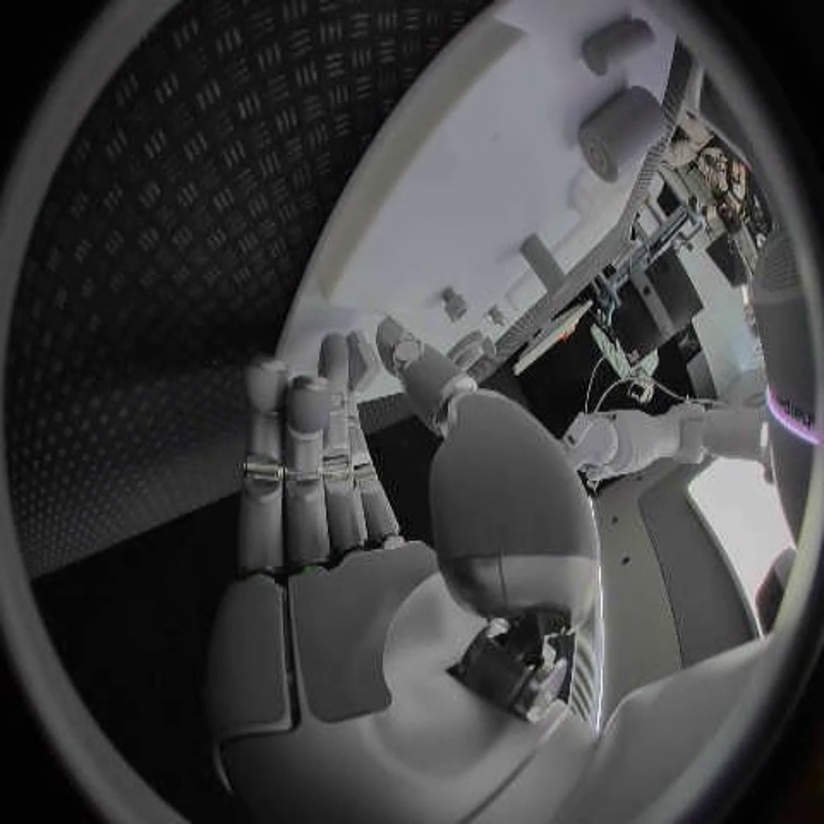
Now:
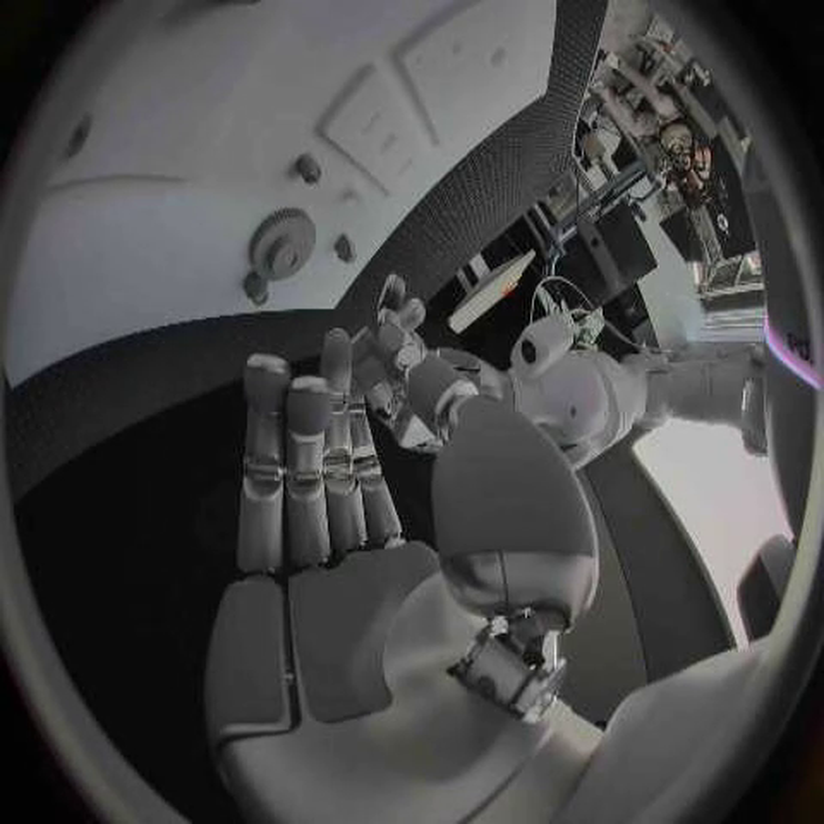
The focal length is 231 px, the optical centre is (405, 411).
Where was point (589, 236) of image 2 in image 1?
[641, 285]
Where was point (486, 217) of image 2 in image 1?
[562, 298]
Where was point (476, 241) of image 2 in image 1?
[551, 313]
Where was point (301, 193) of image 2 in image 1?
[483, 322]
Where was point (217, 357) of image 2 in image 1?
[386, 413]
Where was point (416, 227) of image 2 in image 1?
[521, 320]
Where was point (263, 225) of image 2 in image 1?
[459, 340]
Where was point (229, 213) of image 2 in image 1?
[451, 336]
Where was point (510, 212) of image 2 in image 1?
[579, 287]
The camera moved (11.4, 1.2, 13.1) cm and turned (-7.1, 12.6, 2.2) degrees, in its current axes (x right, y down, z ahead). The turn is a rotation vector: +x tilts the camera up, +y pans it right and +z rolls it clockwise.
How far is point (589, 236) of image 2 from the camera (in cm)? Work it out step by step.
In image 1: (641, 285)
Lens distortion: too large to triangulate
Depth by eye ≈ 78.4 cm
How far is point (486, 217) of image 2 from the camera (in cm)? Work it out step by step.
In image 1: (562, 298)
Lens distortion: too large to triangulate
Depth by eye ≈ 39.4 cm
